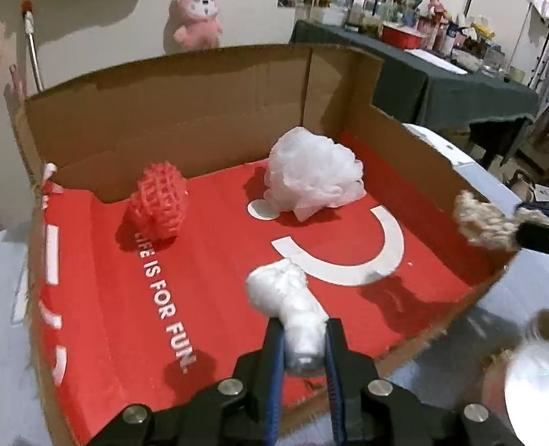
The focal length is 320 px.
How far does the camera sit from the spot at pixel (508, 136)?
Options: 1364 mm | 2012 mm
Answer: 1364 mm
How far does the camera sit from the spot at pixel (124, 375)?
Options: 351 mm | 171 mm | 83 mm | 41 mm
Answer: 171 mm
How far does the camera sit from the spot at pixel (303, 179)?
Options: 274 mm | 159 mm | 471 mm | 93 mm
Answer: 274 mm
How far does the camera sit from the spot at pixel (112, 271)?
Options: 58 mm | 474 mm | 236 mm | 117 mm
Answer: 236 mm
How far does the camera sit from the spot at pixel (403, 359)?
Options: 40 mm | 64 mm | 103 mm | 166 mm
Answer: 166 mm
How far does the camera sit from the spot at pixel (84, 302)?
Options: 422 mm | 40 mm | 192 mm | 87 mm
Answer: 192 mm
